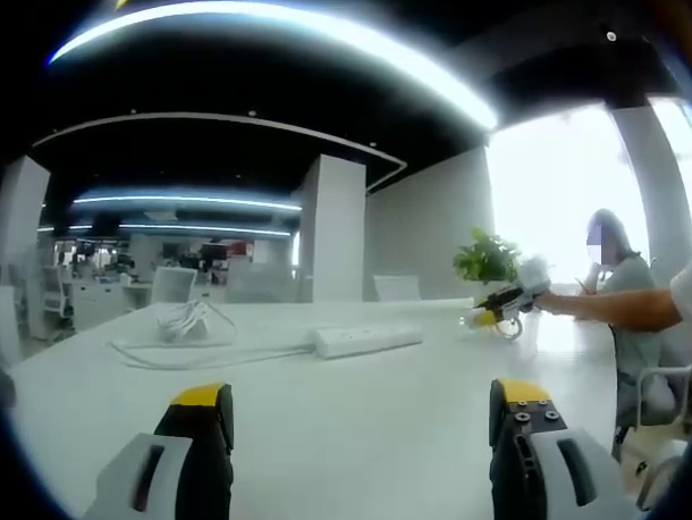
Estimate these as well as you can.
Between the loose coil @ (187,323) and the white desk @ (357,433), which is further from where the shot was taken? Tell me briefly. -> The loose coil is the farther one.
Between the potted plant @ (487,256) and the white power strip @ (368,337), which is further from where the shot was taken? Tell me briefly. -> The potted plant is the farther one.
Between point (352,214) and point (473,281), which is further from where the shot was taken? Tell me briefly. -> Point (352,214) is the farther one.
Between point (275,201) and point (214,422), which is further from where the shot was taken? Tell me briefly. -> Point (275,201) is the farther one.
Between point (520,214) and point (302,224), which is further from where the shot was taken? Tell me briefly. -> Point (302,224) is the farther one.
camera to point (201,259) distance pls
A rough figure will do. Tell me briefly. -> The camera is 4285 mm from point (201,259).
Now find how far the loose coil @ (187,323) is from the potted plant @ (487,256). A rough figure will do. Tell me briefly. -> Around 1044 mm, point to point.
